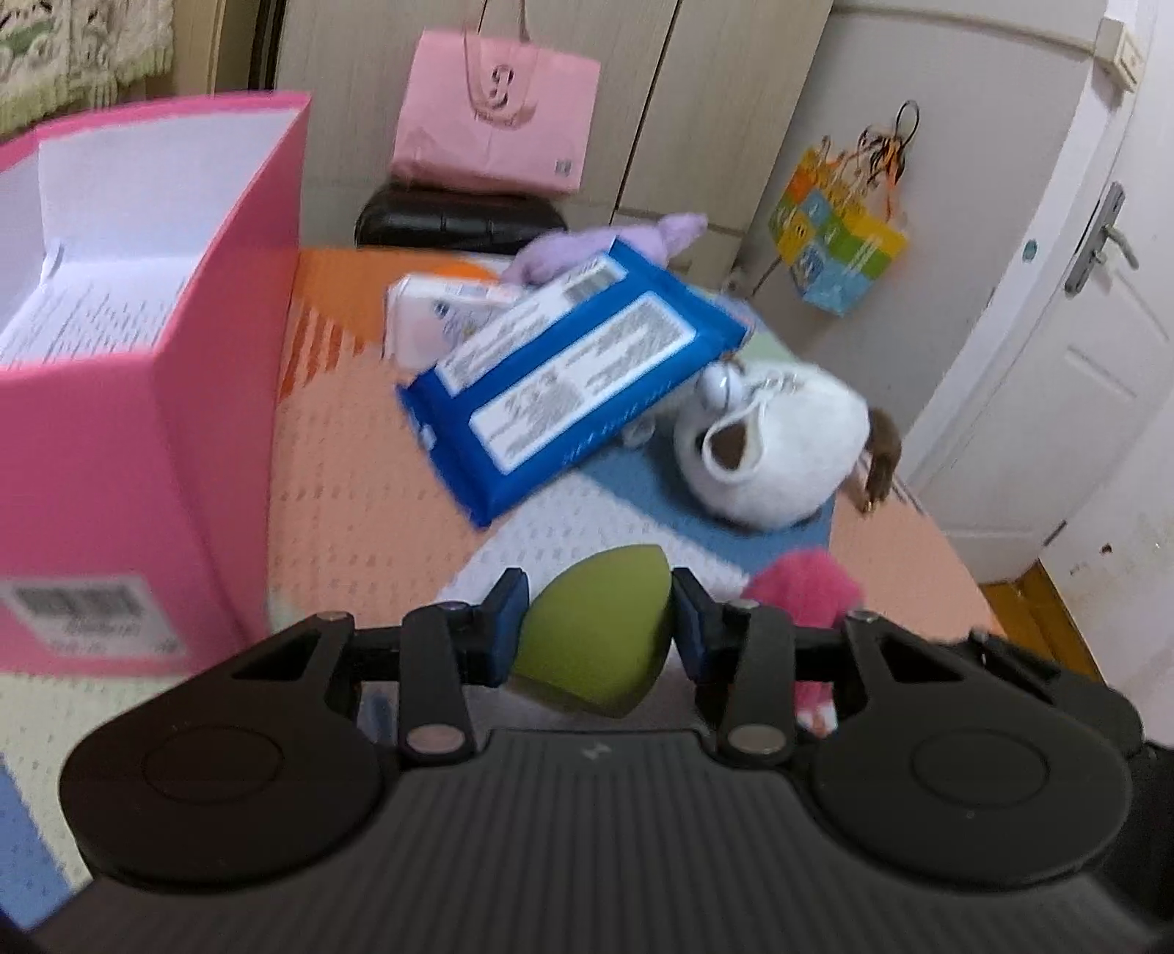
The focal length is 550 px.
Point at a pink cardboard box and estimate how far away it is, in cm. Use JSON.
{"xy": [148, 233], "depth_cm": 24.4}
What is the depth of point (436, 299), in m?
0.234
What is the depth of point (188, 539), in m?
0.090
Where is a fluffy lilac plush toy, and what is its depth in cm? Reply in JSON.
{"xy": [552, 253], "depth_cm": 25.7}
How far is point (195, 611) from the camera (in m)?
0.104
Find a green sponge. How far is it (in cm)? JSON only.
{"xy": [593, 643], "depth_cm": 12.8}
